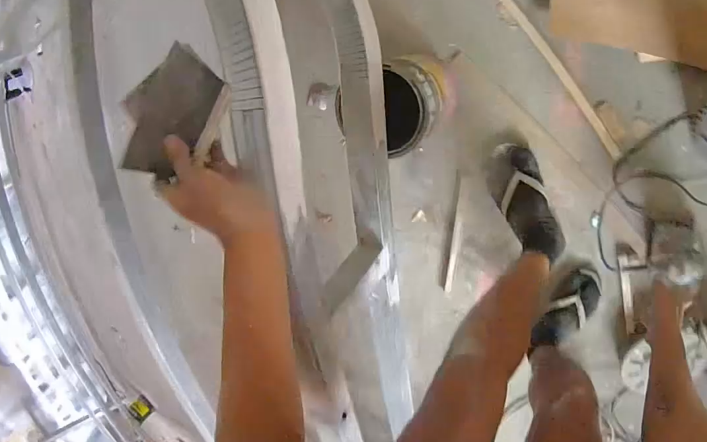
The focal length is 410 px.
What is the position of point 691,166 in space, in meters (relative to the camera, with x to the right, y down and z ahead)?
(0.650, -0.106, 0.584)

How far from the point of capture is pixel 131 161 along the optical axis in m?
0.382

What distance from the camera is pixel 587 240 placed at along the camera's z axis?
0.740m

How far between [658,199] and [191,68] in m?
0.828

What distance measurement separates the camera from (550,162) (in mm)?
712

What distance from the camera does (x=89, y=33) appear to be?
0.513m

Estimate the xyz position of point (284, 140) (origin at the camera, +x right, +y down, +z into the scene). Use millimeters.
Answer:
(-70, -79, 396)

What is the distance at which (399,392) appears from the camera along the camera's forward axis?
2.872ft

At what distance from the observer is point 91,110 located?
56.0 centimetres

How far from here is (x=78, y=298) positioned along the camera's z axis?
251.1 centimetres

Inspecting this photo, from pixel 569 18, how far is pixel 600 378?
0.870m

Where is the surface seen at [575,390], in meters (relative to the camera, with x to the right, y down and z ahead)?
(0.291, 0.237, 0.457)

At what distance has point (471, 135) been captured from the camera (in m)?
0.781

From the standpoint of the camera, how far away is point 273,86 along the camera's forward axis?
0.366 meters
